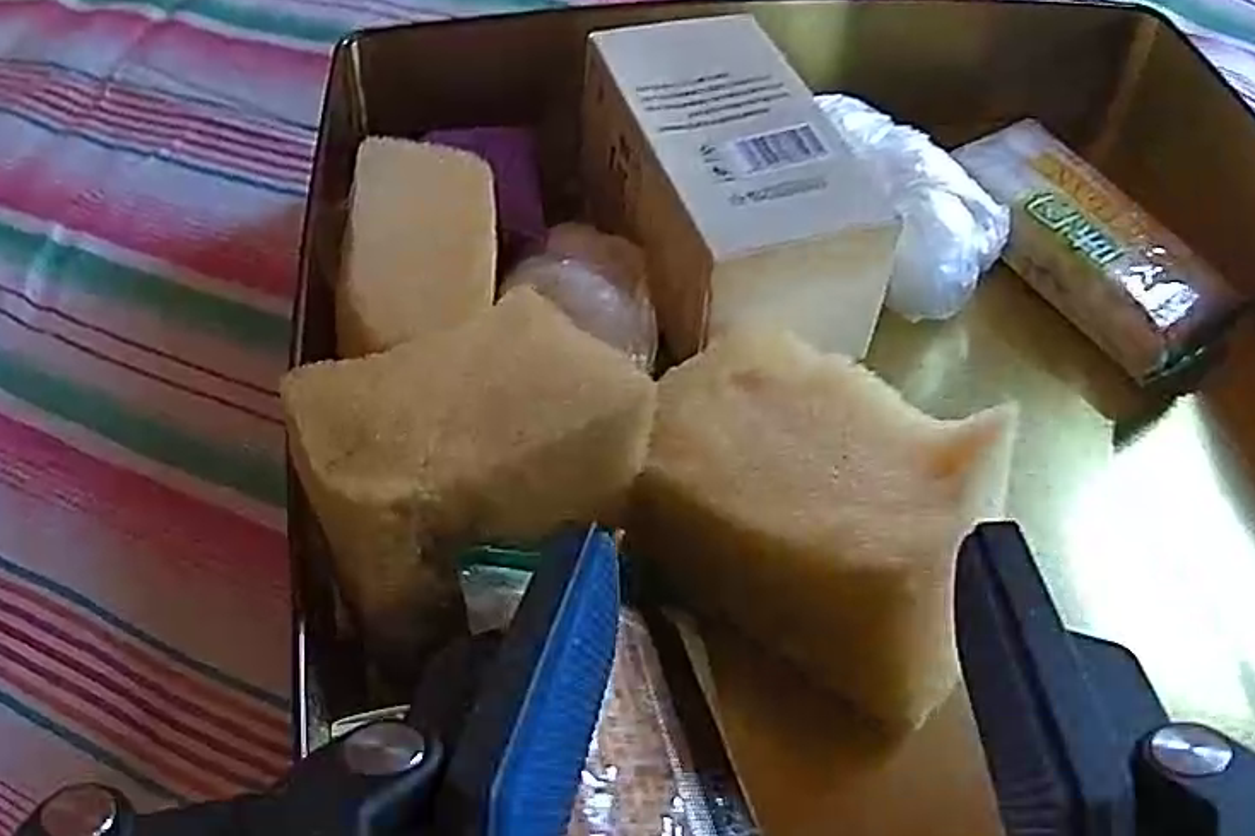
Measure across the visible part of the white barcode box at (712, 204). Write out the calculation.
Real span: about 5.6 cm
Edges: (640, 246), (834, 134)
Apparent span = sqrt((834 - 640)^2 + (246 - 134)^2) = 224 px
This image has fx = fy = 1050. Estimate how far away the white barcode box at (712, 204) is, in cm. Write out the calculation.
Distance = focal length * real span / apparent span = 1050 * 5.6 / 224 = 26.2 cm
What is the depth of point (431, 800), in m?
0.072
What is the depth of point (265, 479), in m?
0.231
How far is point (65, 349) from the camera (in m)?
0.246
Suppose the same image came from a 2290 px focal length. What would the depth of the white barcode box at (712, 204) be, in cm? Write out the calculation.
Distance = focal length * real span / apparent span = 2290 * 5.6 / 224 = 57.2 cm
